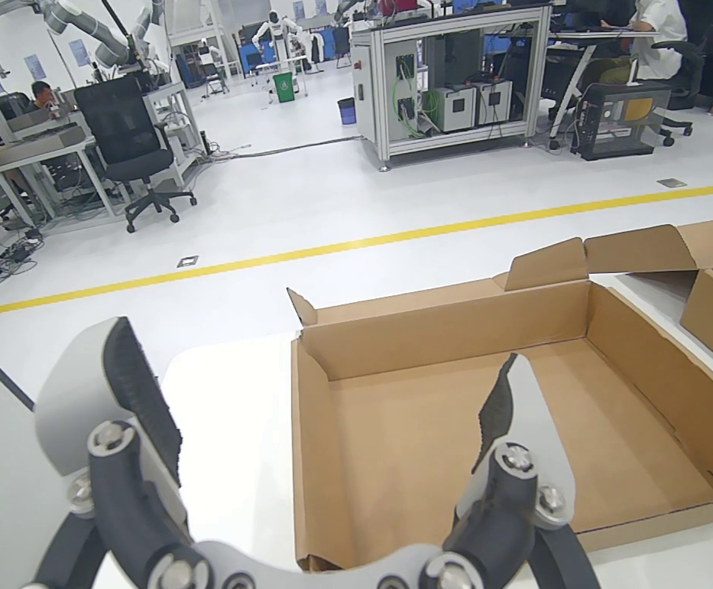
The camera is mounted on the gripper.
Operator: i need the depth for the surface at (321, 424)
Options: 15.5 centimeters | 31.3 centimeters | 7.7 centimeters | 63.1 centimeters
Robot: 31.3 centimeters
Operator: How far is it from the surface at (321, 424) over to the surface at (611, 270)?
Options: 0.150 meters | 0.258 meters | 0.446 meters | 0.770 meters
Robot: 0.446 meters
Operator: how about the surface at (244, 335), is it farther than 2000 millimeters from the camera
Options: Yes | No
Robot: No
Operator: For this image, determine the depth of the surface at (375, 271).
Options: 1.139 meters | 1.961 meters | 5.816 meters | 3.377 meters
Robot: 1.961 meters
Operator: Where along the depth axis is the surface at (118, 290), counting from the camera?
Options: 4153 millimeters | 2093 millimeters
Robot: 2093 millimeters
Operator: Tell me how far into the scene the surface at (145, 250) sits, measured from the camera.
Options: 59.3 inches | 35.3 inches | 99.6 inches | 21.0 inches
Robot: 99.6 inches
